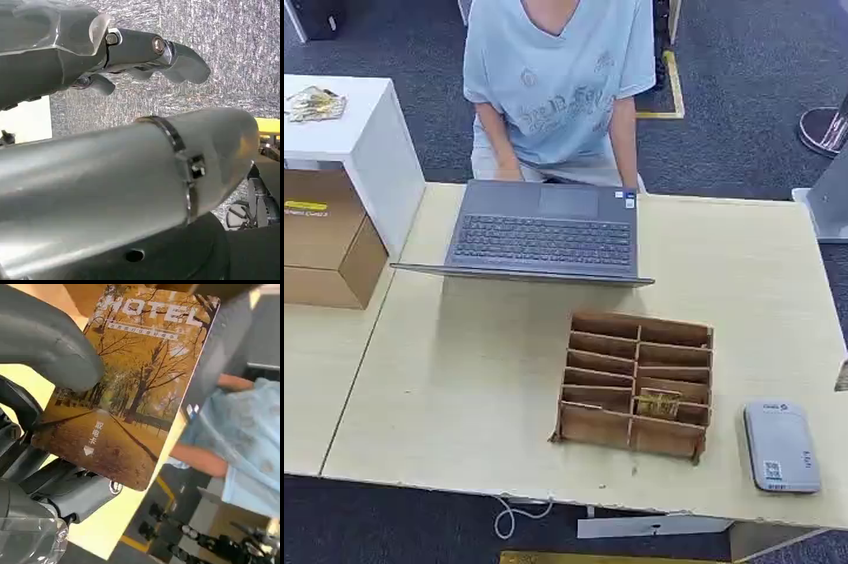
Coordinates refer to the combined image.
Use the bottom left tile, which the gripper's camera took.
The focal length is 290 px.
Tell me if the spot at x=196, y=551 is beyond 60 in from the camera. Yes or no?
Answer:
Yes
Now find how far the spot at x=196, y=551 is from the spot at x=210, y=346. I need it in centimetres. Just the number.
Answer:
195.3
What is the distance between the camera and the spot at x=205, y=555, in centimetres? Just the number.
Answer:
215.2
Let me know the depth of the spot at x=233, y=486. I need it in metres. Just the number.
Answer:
0.919
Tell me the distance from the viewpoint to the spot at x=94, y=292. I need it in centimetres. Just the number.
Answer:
34.1
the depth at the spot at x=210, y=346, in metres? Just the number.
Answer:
0.654
